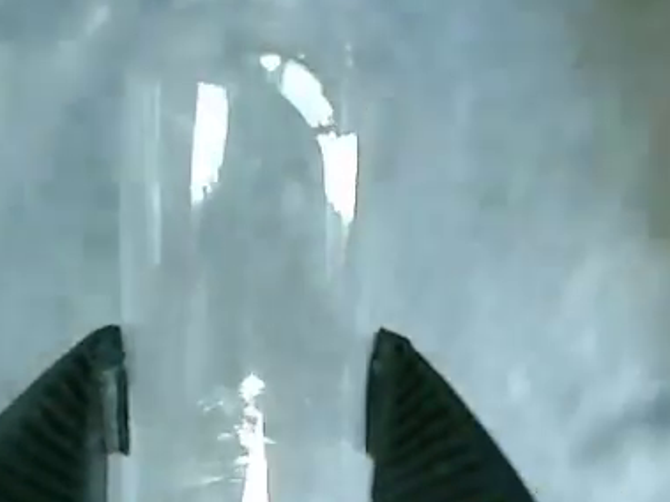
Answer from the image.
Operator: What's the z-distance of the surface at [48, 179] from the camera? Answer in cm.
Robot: The surface at [48, 179] sits about 14.5 cm away.
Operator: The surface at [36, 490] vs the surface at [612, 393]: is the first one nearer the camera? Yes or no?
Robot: yes
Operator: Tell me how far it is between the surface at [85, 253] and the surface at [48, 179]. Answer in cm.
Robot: Approximately 1.6 cm.
